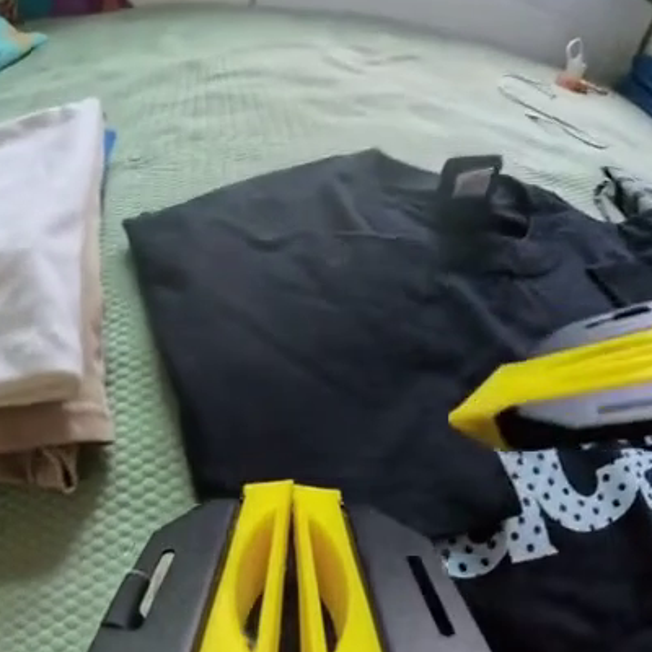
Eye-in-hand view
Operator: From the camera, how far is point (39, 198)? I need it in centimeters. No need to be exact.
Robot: Around 26 centimeters.
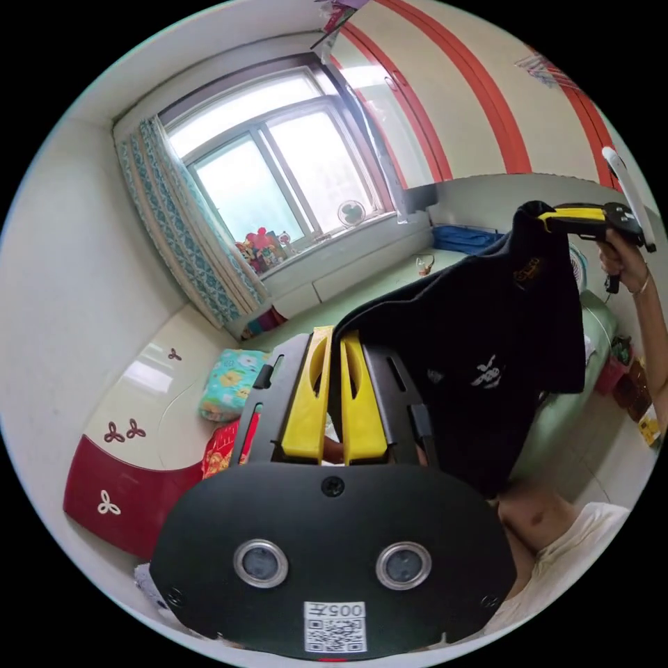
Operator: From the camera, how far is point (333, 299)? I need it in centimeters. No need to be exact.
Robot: Around 185 centimeters.
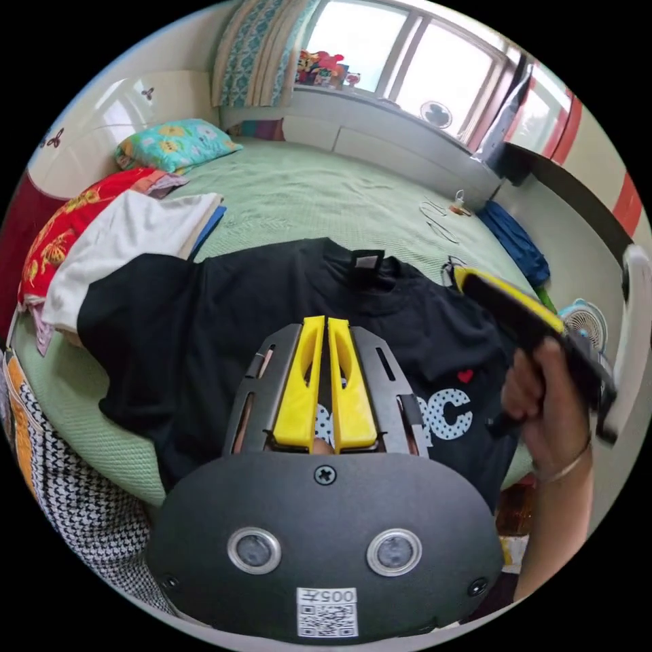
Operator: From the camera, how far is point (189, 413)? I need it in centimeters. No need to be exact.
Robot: Around 18 centimeters.
